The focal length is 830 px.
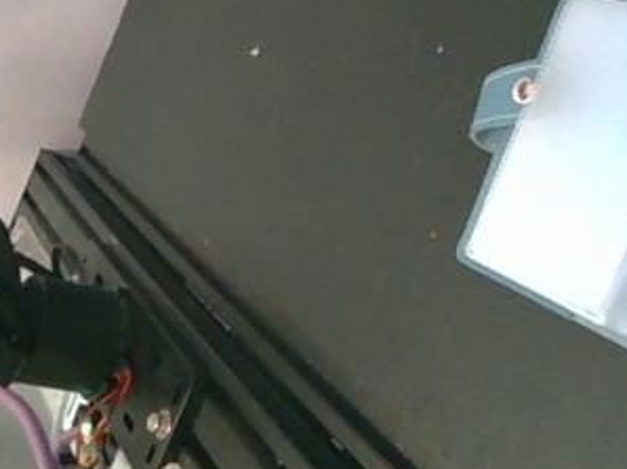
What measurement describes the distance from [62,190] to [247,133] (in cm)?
27.4

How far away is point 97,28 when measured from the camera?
0.734 meters

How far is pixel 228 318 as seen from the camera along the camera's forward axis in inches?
16.89

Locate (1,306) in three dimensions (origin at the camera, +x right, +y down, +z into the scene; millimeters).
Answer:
(-155, 35, 405)

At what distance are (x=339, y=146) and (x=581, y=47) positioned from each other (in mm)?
142

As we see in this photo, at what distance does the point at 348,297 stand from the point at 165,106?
262 millimetres

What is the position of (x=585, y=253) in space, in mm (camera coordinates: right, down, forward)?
(83, 6, 254)

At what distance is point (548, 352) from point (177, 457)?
0.226m

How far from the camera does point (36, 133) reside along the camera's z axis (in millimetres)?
740

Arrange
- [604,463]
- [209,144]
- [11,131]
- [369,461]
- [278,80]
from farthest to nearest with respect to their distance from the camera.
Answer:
[11,131], [209,144], [278,80], [369,461], [604,463]

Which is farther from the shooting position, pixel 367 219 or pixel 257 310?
pixel 257 310

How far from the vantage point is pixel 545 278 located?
263mm

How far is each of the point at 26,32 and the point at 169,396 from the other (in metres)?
0.419

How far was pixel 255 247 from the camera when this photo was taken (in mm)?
424

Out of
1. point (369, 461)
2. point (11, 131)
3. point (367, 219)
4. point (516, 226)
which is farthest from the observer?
point (11, 131)

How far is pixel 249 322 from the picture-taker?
0.413 meters

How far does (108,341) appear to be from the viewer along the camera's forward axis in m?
0.464

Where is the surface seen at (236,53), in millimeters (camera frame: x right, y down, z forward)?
(-47, -110, 495)

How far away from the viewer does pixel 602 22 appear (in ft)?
0.871

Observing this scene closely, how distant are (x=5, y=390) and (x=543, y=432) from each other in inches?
11.42

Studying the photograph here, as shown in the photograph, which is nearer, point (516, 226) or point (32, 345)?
point (516, 226)

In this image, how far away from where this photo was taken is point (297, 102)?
1.400 ft

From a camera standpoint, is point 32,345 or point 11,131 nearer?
point 32,345
